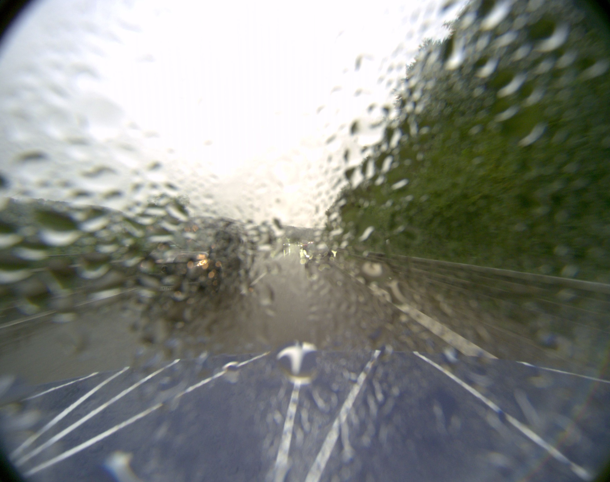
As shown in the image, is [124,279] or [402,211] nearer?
[124,279]

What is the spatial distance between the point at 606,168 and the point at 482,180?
385 cm

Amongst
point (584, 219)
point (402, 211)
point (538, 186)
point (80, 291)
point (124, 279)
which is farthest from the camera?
point (402, 211)

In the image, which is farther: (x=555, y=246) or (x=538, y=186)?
(x=538, y=186)

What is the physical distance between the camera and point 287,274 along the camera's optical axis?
35.5ft

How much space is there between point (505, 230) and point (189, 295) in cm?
898

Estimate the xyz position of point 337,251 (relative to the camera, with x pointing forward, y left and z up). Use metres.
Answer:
(21.75, -3.19, -0.78)

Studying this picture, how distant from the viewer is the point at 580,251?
4.89 metres

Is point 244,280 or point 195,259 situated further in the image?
point 244,280

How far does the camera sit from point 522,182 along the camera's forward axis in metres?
5.72

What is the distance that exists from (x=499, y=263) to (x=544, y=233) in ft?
4.16

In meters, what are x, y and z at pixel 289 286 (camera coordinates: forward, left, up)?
(7.84, 0.63, -1.58)

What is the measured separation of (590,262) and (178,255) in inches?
389

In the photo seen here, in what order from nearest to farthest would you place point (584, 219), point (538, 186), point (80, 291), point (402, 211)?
point (584, 219) → point (538, 186) → point (80, 291) → point (402, 211)

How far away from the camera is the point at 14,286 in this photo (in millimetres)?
5495

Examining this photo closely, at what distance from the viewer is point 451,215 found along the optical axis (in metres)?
8.78

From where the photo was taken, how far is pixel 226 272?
24.3 feet

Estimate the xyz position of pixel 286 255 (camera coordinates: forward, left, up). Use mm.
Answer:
(24264, 2270, -1352)

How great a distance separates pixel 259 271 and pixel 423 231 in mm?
9100

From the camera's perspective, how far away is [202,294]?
6163 mm

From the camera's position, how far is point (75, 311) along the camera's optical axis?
561cm

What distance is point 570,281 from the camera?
15.7 ft

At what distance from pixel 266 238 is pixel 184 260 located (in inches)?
2743
